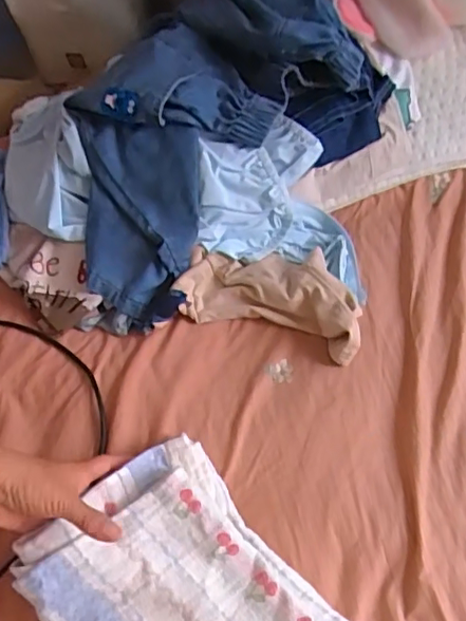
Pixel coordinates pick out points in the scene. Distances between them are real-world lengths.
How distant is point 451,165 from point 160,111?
340 millimetres

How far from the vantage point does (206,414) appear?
1.932 feet

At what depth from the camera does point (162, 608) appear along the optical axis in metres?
0.485

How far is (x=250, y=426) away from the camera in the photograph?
0.582 m

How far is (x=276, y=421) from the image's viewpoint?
0.582m

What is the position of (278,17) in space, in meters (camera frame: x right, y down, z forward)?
(0.047, -0.292, 0.628)

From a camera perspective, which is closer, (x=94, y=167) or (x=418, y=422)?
(x=418, y=422)

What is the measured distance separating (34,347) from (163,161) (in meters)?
0.234

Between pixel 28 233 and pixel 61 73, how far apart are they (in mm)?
487

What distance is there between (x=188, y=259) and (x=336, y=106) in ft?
0.767

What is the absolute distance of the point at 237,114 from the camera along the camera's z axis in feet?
2.062

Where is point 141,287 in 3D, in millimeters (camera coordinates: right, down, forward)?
(-94, -22, 624)

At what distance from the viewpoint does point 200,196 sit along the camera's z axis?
61.5 centimetres

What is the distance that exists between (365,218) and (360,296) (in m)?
0.100

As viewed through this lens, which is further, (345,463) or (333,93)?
(333,93)

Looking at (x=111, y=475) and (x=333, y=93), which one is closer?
(x=111, y=475)

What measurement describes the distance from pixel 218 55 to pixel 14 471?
1.500ft

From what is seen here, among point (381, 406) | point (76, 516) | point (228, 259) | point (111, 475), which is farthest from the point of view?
point (228, 259)

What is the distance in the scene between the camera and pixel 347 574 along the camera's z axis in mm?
523

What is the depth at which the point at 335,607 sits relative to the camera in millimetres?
509

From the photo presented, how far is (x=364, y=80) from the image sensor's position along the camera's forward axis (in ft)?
2.160

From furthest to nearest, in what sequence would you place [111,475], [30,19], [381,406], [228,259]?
[30,19], [228,259], [381,406], [111,475]

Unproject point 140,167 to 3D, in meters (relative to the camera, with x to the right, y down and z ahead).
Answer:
(-0.095, -0.146, 0.637)
